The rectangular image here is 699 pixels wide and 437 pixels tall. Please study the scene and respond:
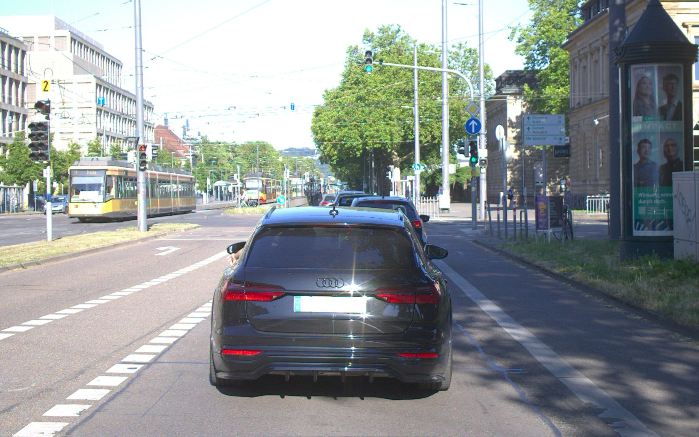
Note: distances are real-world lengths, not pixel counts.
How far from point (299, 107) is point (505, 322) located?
43602 mm

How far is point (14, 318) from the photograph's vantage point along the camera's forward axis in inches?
581

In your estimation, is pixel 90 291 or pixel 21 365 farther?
pixel 90 291

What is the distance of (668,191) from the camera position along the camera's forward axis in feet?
80.7

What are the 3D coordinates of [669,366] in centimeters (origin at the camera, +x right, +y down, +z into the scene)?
(296, 139, 1145)

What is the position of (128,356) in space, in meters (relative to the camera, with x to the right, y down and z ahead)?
(-2.05, 1.33, 11.73)

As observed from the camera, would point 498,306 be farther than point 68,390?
Yes

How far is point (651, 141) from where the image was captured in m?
24.8

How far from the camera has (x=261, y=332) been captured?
8.78 metres

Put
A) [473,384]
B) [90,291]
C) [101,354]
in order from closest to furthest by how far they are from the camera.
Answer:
[473,384] < [101,354] < [90,291]

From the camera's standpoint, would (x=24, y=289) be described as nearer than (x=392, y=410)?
No

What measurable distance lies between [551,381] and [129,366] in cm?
369

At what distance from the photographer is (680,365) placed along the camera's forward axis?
37.9 ft

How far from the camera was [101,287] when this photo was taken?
19.4 meters

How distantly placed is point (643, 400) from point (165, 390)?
12.1ft

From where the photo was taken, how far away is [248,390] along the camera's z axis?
9.26 metres

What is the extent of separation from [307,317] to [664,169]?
17.2 m

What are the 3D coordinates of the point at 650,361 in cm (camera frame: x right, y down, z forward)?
(286, 138, 1177)

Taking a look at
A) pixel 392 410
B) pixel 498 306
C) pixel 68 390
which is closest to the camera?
pixel 392 410

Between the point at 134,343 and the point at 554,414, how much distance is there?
16.7 feet

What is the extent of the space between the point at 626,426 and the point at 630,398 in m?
1.12

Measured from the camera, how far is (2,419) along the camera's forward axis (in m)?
8.48

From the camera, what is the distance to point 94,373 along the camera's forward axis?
34.7ft
